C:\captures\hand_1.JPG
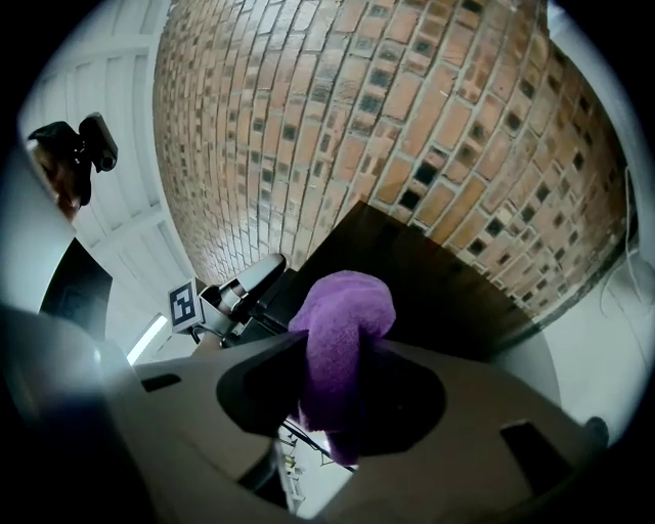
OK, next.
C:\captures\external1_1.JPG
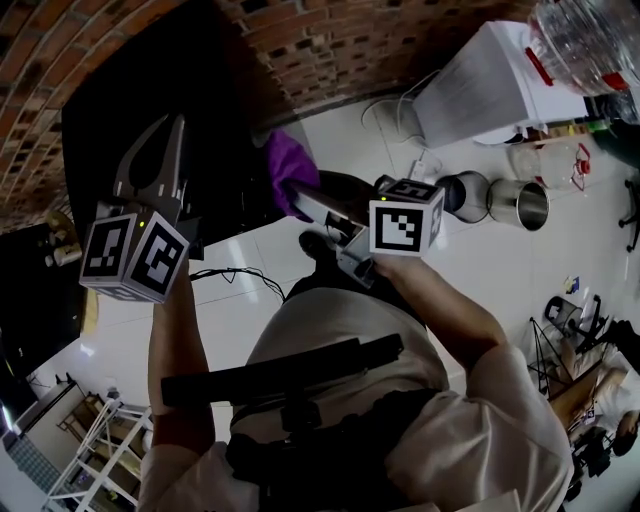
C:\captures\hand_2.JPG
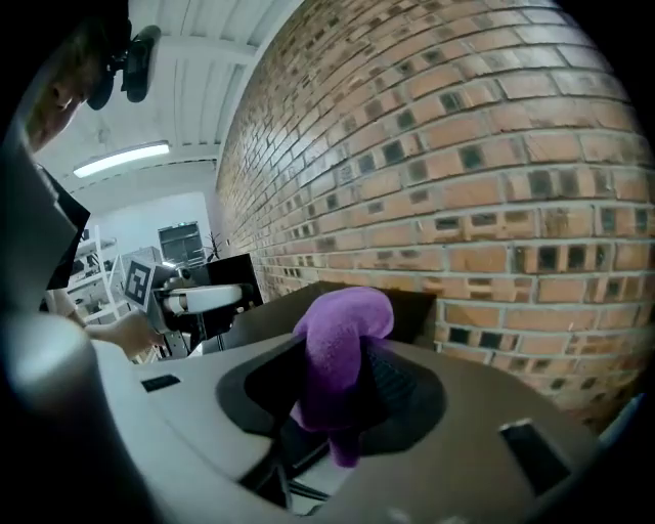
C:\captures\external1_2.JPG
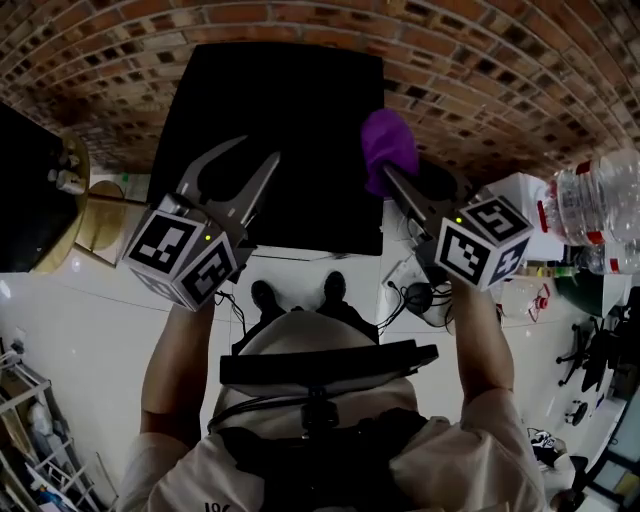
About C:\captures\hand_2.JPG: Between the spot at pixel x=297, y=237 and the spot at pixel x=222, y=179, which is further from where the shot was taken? the spot at pixel x=222, y=179
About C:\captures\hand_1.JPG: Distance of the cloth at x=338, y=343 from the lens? 9 cm
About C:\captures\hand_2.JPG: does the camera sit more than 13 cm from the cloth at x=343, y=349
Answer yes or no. no
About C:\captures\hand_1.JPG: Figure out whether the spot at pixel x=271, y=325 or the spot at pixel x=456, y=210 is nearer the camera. the spot at pixel x=271, y=325
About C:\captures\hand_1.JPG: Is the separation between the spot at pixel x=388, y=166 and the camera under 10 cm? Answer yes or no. no
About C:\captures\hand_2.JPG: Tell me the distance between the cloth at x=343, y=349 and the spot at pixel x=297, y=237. 59 cm
